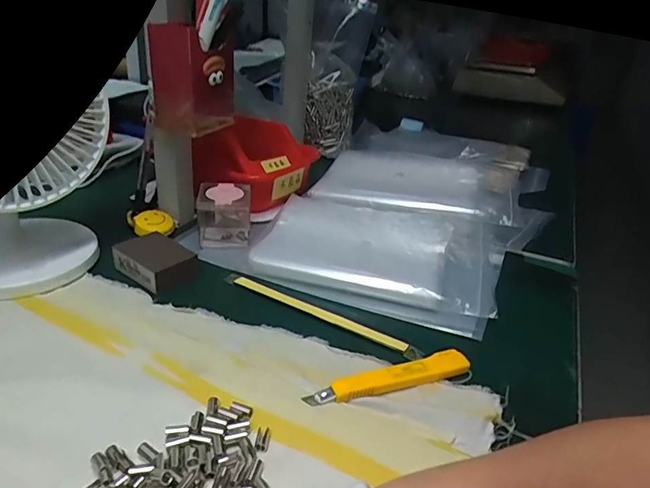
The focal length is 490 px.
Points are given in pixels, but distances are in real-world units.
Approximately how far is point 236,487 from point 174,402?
0.268 feet

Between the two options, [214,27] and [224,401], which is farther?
[214,27]

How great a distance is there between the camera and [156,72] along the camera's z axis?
470mm

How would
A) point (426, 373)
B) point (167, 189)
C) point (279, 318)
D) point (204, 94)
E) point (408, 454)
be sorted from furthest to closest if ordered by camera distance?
1. point (167, 189)
2. point (204, 94)
3. point (279, 318)
4. point (426, 373)
5. point (408, 454)

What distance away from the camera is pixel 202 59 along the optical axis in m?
0.467

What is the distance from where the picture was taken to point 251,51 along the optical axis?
177.8 centimetres

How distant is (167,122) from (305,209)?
0.179 meters

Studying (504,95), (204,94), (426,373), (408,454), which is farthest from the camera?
(504,95)

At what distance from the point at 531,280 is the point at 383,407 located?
0.274 metres

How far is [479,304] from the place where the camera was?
0.438m

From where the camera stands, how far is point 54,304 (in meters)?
0.423

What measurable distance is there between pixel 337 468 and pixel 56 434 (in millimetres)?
175

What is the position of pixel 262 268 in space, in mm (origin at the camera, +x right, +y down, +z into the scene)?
(-62, 25, 488)

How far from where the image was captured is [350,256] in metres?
0.495

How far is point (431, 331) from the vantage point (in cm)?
43.0

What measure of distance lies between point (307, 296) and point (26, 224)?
30.4 cm

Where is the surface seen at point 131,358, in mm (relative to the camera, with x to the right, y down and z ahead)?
(-145, 86, 366)

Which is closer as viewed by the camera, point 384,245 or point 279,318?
point 279,318

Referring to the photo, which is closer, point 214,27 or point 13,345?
point 13,345

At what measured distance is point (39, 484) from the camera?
0.901 feet

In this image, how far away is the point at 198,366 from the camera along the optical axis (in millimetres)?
368

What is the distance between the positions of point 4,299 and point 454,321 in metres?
0.389

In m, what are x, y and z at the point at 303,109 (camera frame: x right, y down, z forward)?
(-0.036, -0.229, 0.835)
